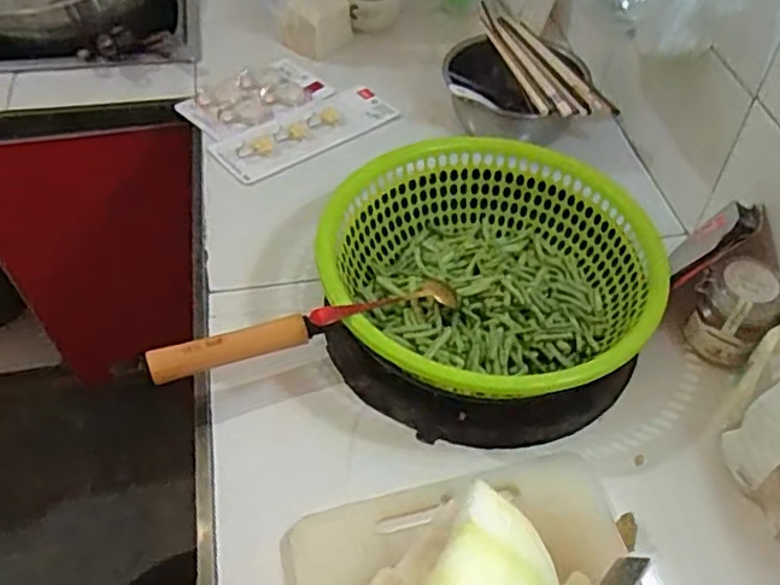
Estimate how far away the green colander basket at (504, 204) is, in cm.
74.4
